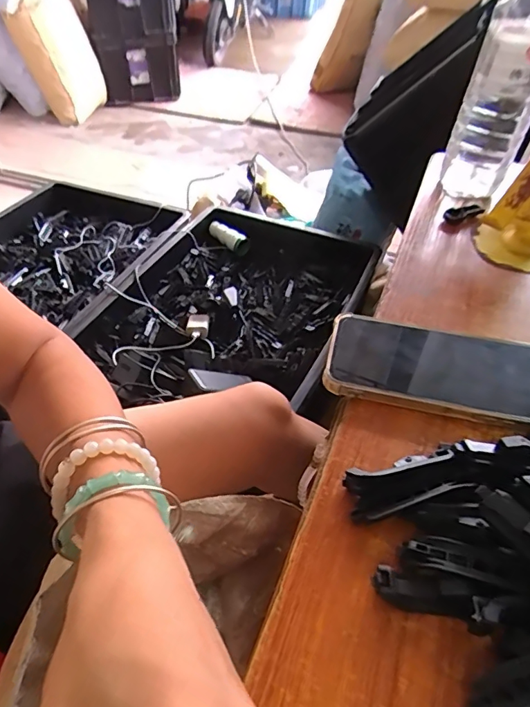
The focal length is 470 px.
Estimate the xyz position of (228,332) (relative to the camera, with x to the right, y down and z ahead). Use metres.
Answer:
(-0.072, -0.037, 0.898)

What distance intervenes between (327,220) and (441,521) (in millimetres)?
965

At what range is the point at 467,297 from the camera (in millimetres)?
443

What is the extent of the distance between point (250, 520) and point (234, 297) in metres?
0.654

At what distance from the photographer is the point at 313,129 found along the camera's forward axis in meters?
2.376

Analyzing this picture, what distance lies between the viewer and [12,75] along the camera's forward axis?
91.33 inches

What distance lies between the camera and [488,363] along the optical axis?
0.364m

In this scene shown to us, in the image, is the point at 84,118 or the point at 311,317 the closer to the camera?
the point at 311,317

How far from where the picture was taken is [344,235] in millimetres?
1119

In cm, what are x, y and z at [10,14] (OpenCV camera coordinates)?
(-115.2, -151.7, 213.4)

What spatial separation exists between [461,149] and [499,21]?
110 millimetres

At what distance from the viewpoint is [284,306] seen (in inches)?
38.27

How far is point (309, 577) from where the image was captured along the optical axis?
254mm

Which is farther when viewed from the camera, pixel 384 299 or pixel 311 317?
pixel 311 317

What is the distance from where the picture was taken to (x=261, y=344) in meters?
0.885

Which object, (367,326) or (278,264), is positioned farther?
(278,264)

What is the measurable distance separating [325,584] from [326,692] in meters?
0.051

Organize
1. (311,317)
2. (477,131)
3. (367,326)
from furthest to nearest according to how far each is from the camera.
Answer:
(311,317), (477,131), (367,326)

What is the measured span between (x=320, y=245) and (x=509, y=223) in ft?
1.973

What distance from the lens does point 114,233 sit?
1110mm

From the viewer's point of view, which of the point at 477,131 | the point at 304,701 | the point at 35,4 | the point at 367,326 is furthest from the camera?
the point at 35,4

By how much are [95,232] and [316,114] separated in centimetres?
168.8

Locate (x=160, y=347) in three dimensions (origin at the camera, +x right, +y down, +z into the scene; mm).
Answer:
(-196, -9, 860)
